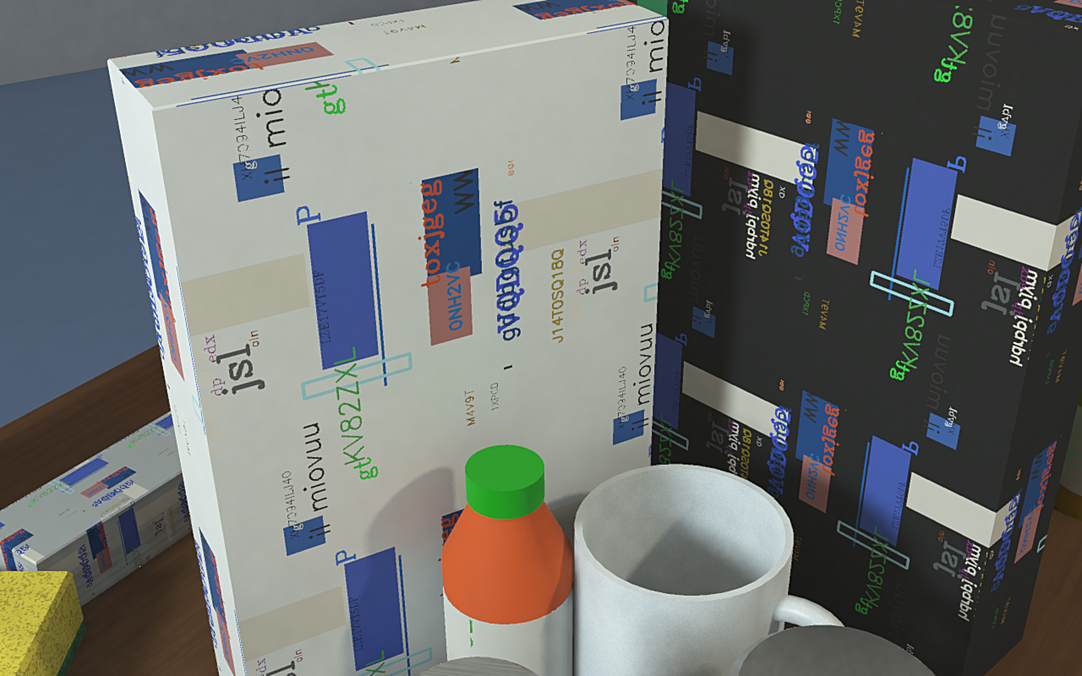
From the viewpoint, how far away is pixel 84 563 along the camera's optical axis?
1.999 feet

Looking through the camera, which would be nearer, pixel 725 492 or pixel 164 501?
pixel 725 492

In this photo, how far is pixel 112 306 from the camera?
2.567 m

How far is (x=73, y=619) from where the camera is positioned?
58.6cm

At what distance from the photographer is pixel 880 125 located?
1.581ft

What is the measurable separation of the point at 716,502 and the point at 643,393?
56 mm

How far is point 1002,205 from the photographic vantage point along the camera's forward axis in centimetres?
45.6

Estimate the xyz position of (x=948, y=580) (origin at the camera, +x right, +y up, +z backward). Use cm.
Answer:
(17.1, -10.1, -53.6)

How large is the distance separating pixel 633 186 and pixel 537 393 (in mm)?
92

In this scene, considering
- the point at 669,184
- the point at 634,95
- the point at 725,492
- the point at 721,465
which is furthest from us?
the point at 721,465

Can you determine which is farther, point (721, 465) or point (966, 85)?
point (721, 465)

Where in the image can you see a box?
[392,297]

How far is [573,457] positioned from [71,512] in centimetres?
25.3

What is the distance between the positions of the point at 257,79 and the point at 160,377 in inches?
16.83

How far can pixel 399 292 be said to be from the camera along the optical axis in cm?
46.5

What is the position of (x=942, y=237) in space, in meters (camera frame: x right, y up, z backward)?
(0.150, 0.038, -0.479)

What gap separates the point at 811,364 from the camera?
0.550 m

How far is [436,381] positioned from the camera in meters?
0.491
